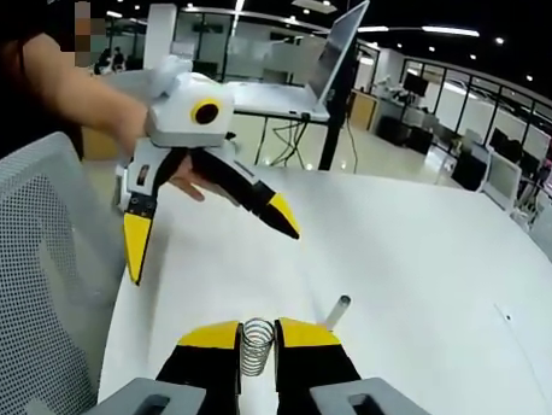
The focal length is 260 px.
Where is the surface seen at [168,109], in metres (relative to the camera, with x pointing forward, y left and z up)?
(0.191, 0.090, 0.084)

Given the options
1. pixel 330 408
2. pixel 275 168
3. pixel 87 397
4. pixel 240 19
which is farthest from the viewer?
pixel 240 19

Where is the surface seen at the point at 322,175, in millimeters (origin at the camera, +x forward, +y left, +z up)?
(595, -110, 75)

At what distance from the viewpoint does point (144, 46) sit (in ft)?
14.39

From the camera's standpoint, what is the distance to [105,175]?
1.89 meters

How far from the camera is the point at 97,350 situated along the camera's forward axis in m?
0.17

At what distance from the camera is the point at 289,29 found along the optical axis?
4769 millimetres

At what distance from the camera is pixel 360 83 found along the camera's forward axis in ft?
18.50

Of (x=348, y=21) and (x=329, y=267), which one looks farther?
(x=348, y=21)

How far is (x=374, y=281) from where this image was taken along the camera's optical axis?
32.4cm

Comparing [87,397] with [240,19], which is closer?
[87,397]

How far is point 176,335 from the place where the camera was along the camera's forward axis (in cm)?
20.7

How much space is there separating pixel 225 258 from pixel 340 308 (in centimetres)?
15.8

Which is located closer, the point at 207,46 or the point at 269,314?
the point at 269,314

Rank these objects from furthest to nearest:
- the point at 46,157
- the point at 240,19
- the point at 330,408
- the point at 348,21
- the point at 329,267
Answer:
the point at 240,19
the point at 348,21
the point at 329,267
the point at 46,157
the point at 330,408

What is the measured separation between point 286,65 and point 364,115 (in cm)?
199.2

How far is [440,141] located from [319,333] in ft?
20.56

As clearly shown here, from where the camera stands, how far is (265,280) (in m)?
0.29

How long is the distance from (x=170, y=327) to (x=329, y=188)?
0.42 m

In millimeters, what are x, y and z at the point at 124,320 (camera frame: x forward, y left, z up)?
(203, 147, -113)

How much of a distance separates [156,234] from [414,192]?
0.64 m

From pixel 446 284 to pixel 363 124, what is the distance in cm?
521.7

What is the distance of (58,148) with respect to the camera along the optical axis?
0.18 m
